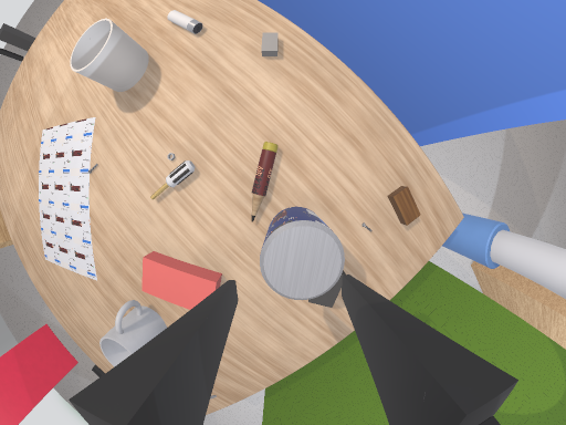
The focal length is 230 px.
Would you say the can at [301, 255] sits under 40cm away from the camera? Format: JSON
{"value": true}
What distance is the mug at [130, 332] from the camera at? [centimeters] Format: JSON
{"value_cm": 24.3}
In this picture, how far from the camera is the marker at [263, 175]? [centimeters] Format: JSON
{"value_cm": 26.5}
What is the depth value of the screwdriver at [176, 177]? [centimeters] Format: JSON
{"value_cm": 26.6}
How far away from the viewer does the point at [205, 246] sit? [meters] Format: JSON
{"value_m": 0.297}
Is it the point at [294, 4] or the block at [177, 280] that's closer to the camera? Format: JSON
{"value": "block at [177, 280]"}
